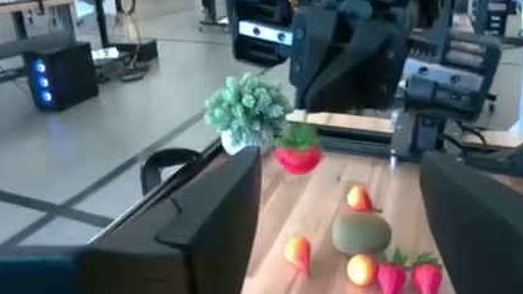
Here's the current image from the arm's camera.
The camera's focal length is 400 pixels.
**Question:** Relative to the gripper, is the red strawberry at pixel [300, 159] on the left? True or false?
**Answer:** true

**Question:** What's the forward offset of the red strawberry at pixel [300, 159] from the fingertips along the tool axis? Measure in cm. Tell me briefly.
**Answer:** Approximately 9.9 centimetres.

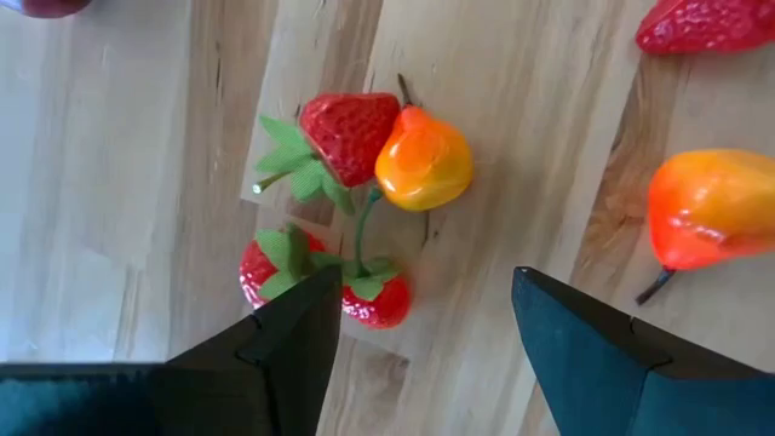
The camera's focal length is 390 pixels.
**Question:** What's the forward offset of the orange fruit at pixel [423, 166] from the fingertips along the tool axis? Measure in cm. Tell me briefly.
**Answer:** Approximately 1.5 centimetres.

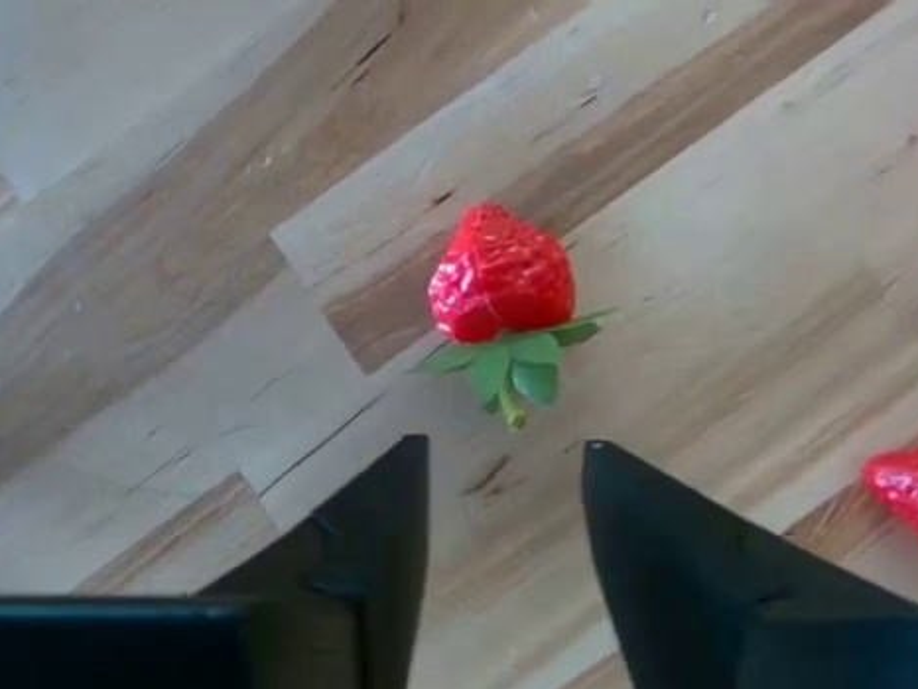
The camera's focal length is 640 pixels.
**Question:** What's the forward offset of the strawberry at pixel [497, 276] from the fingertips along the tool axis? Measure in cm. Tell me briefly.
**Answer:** Approximately 2.8 centimetres.

